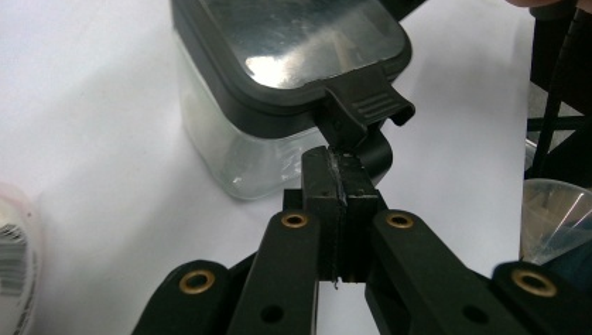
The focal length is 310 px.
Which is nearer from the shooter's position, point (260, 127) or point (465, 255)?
point (260, 127)

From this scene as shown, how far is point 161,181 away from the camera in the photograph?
15.6 cm

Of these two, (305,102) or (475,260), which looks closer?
(305,102)

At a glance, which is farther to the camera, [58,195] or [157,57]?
[157,57]

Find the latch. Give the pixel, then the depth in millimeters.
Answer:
(365, 105), 87 millimeters

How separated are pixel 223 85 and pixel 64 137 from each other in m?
0.111

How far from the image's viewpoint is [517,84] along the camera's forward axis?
27.2 centimetres

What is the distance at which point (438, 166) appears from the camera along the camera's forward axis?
209mm

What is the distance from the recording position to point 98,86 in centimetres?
17.0

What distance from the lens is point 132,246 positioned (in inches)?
5.49

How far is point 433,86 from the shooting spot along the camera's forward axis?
0.792 ft

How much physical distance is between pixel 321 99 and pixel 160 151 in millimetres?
110

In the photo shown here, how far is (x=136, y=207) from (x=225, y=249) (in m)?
0.047

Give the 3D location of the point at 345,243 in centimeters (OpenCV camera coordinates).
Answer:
(1.3, 2.0, 8.1)

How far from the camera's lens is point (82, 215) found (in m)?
0.140

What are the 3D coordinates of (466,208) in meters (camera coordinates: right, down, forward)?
(0.112, 0.027, 0.200)

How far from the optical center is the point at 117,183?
0.150 m

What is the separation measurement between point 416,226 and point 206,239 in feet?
0.355
